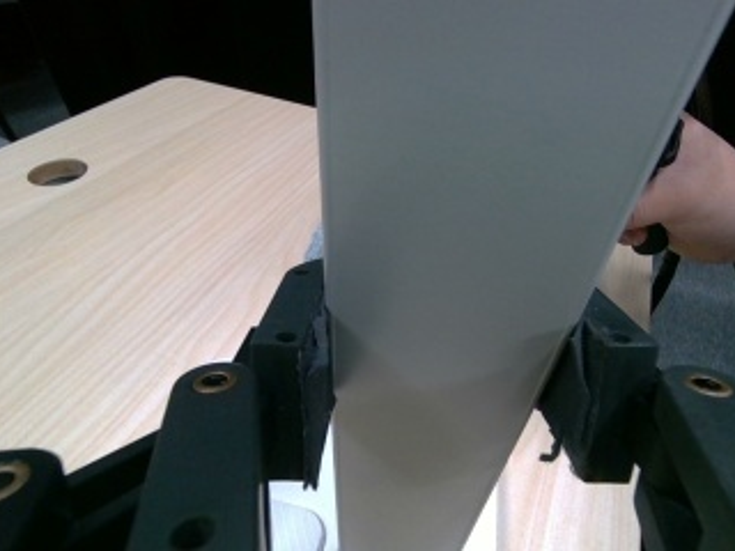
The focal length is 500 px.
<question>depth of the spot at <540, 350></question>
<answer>8.0 centimetres</answer>
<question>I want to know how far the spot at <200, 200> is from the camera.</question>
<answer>44.2 centimetres</answer>
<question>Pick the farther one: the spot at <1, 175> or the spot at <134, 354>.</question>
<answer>the spot at <1, 175></answer>
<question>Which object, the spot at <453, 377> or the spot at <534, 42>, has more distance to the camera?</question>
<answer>the spot at <453, 377></answer>
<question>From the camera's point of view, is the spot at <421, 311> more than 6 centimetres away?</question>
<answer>yes</answer>
